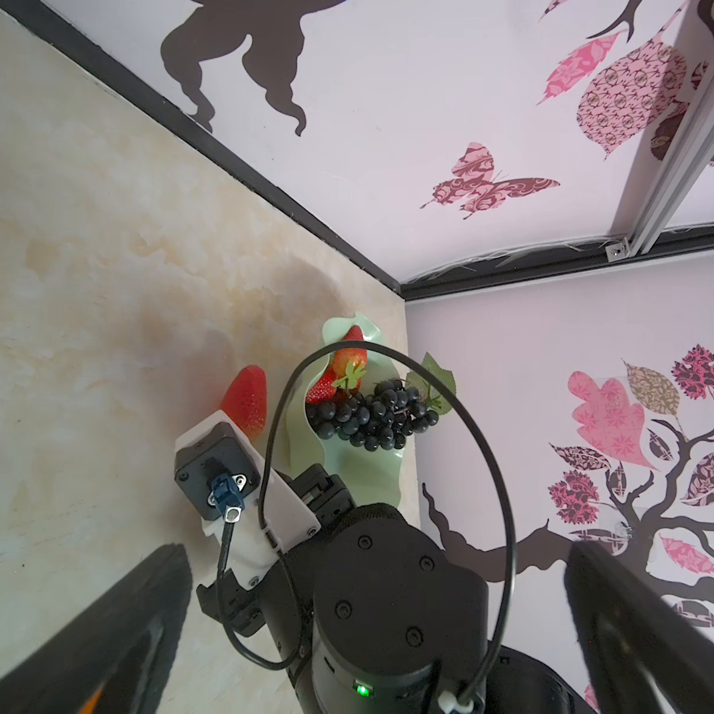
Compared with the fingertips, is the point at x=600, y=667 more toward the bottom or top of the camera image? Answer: Bottom.
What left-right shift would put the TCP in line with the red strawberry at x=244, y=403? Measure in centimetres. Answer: Left: 9.7 cm.
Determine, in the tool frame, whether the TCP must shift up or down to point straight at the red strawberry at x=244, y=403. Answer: Down.
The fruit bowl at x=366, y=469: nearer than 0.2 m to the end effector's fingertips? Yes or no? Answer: No.
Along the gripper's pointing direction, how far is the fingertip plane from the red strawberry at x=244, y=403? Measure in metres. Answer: 0.194 m.
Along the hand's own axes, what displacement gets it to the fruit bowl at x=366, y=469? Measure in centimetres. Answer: Left: 0.5 cm, down: 26.0 cm, forward: 30.4 cm.
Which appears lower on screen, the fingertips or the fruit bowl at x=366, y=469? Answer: The fingertips.
